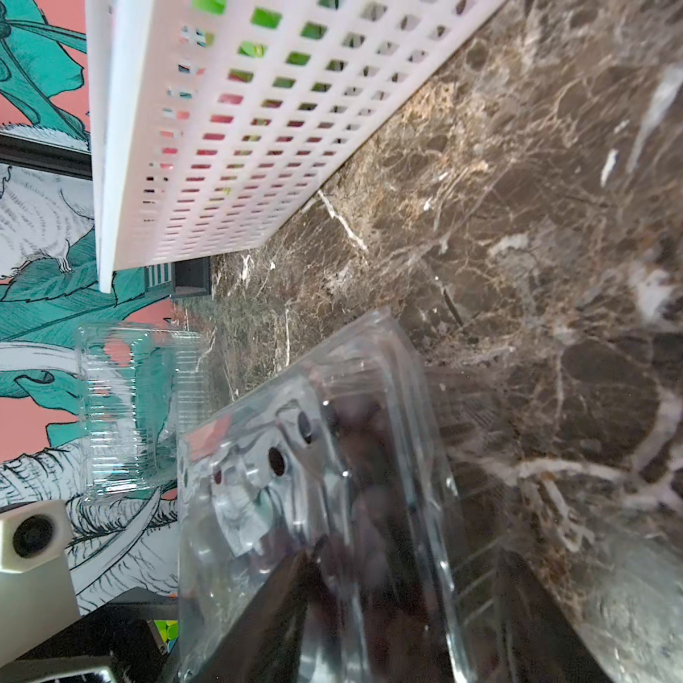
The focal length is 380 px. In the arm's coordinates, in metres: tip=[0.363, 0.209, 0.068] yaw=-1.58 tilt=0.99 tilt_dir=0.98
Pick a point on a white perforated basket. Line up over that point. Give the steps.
White perforated basket: pixel (252, 91)
Going straight down, the gripper lands at: (399, 569)
Error right in the picture ≈ -0.047 m
Error up in the picture ≈ 0.127 m
Picture right, in the arm's axes = (cos(yaw), sin(yaw)) = (cos(-1.58), sin(-1.58)) = (-0.009, -1.000)
Picture up, in the arm's axes = (-sin(yaw), cos(yaw)) = (1.000, -0.009)
Move = error right × picture right + error up × picture up = -0.047 × (-0.009, -1.000) + 0.127 × (1.000, -0.009) = (0.127, 0.046) m
New position = tip + move = (0.363, 0.209) + (0.127, 0.046) = (0.490, 0.255) m
Distance to move = √(0.127² + 0.046²) = 0.135 m
Lined up before the move (within 0.02 m)? 0.135 ≥ 0.02, so no
